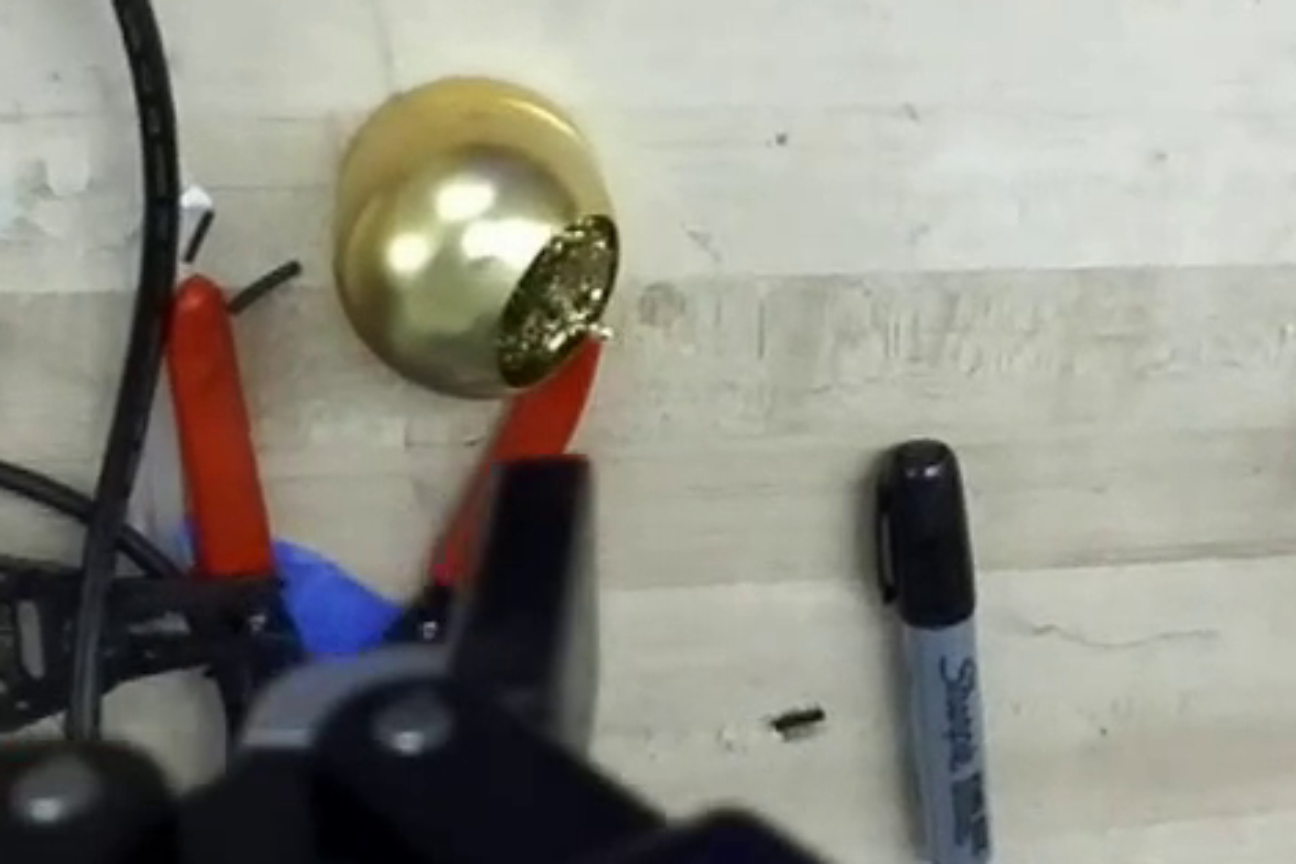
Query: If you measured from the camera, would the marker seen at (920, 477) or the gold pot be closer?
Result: The gold pot
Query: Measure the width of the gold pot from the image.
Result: 0.064 metres
